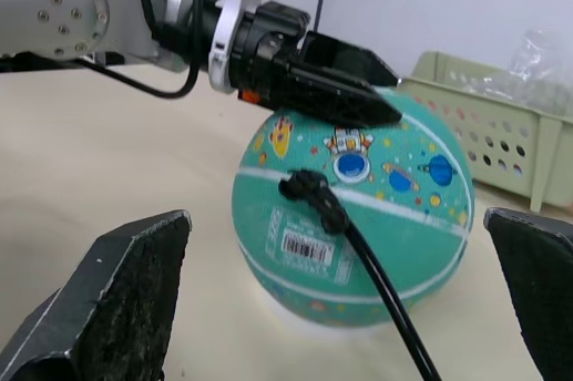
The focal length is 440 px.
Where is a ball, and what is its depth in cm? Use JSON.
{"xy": [400, 177], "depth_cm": 25.2}
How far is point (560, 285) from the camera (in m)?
0.07
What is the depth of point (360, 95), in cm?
24.6
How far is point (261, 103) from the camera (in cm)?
27.2
